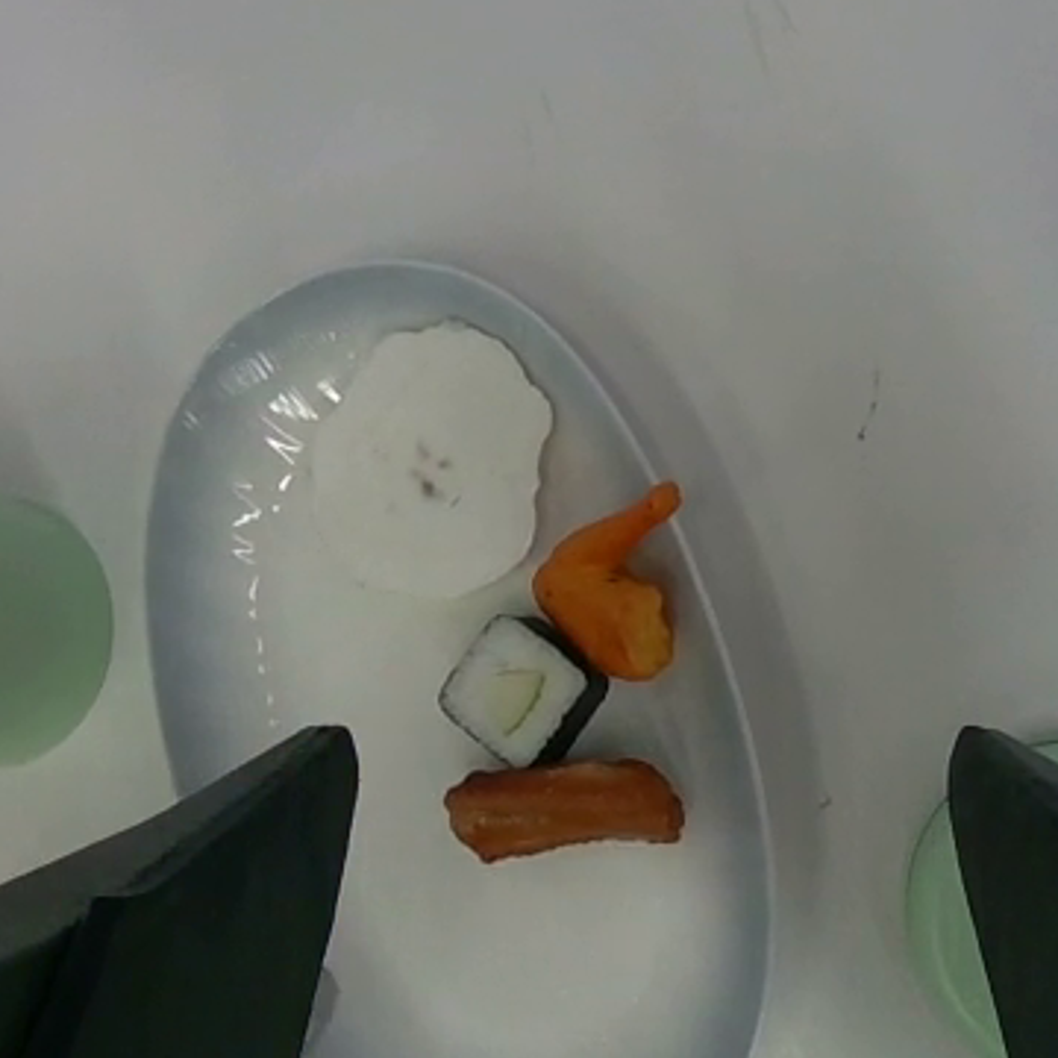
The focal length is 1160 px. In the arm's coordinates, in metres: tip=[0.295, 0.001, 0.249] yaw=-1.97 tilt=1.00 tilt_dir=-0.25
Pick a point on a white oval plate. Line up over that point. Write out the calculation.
White oval plate: pixel (536, 1041)
Spot straight below the gripper: (826, 739)
Offset right in the image: about -0.099 m
Offset up in the image: about -0.100 m
Image right, in the arm's axes = (cos(yaw), sin(yaw)) = (cos(-1.97), sin(-1.97)) = (-0.389, -0.921)
Image up, in the arm's axes = (-sin(yaw), cos(yaw)) = (0.921, -0.389)
Move = offset right * image right + offset up * image up = -0.099 * (-0.389, -0.921) + (-0.100) * (0.921, -0.389) = (-0.054, 0.130) m
Target = tip + move = (0.295, 0.001) + (-0.054, 0.130) = (0.241, 0.131) m
Length of the move = sqrt((-0.054)^2 + 0.130^2) = 0.141 m
Lined up before the move (within 0.02 m)? 0.141 >= 0.02, so no
